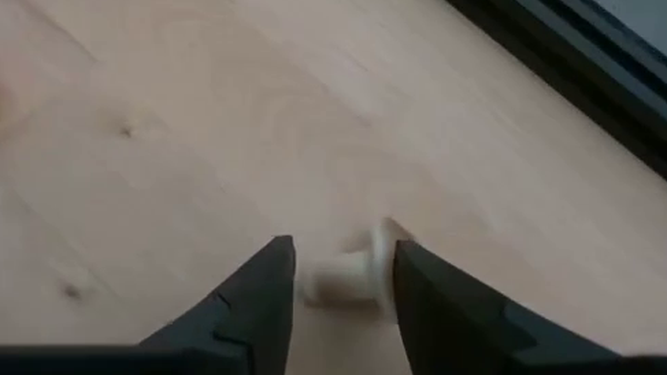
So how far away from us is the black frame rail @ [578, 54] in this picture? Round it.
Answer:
Around 6 in.
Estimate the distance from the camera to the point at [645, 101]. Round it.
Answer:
Depth: 6 in.
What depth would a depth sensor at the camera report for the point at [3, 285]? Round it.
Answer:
Roughly 5 in from the viewpoint.
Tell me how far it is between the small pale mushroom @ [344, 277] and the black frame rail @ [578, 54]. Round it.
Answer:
It comes to 5 in.
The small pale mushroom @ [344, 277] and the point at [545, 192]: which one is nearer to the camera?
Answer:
The small pale mushroom @ [344, 277].
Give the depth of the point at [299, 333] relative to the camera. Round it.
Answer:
I'd estimate 5 in.
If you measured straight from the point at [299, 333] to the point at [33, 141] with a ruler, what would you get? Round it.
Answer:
My estimate is 4 in.
